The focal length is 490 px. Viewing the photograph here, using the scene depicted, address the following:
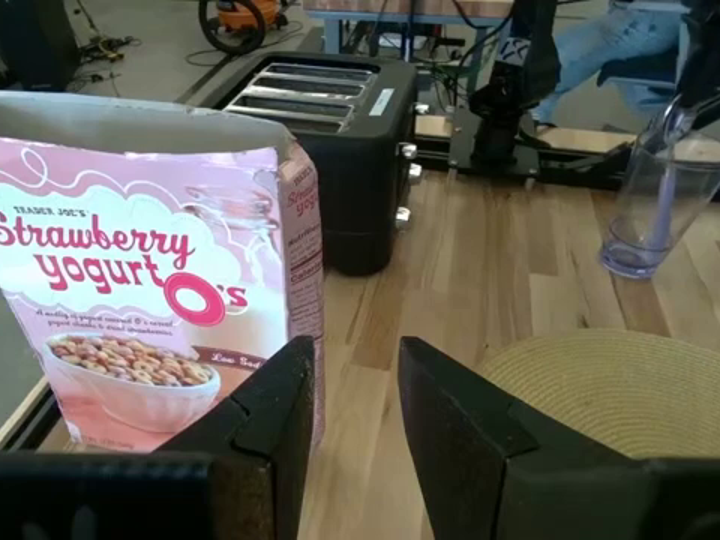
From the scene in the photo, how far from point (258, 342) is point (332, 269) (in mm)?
286

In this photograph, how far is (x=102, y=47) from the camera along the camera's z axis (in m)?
3.502

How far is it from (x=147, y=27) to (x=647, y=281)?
473.7 centimetres

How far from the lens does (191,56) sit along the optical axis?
143.30 inches

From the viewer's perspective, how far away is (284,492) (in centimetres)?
6.6

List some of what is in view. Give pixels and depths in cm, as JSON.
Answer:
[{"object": "cereal box", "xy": [134, 284], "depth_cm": 27.0}]

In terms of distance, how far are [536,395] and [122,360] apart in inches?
13.81

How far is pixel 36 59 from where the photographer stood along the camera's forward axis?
306.4 cm

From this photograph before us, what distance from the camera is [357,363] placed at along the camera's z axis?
0.471 metres

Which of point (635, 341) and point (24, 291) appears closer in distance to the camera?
point (24, 291)

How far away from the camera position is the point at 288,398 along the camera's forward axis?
2.88 inches

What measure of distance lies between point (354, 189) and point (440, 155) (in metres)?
0.304

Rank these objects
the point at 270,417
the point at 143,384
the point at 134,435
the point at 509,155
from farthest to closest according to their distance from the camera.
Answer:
the point at 509,155 → the point at 134,435 → the point at 143,384 → the point at 270,417

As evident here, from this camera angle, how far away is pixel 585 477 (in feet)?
0.153

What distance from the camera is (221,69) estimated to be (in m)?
3.440

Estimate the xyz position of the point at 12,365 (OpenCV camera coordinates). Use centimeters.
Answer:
(-112.0, 30.7, 146.1)

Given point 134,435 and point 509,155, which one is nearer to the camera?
point 134,435

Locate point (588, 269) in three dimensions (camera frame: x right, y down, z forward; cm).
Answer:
(26.4, -0.1, 58.8)
